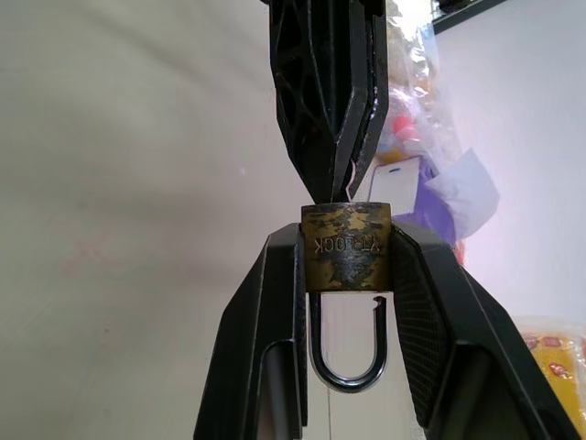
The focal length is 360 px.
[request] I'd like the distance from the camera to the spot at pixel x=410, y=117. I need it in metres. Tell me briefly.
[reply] The depth is 0.427 m.
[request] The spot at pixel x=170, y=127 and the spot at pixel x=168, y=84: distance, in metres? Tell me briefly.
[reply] I get 0.029 m.
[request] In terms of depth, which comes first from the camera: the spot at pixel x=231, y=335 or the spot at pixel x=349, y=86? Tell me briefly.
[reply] The nearer one is the spot at pixel x=231, y=335.
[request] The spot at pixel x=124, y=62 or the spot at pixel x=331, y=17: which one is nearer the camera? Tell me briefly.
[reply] the spot at pixel x=331, y=17
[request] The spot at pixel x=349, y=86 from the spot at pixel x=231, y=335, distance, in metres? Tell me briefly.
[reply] Estimated: 0.066 m.
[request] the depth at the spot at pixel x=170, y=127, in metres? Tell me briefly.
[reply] It's roughly 0.216 m from the lens.
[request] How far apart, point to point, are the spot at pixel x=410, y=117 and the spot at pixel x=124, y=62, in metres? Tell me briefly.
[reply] It comes to 0.330 m.
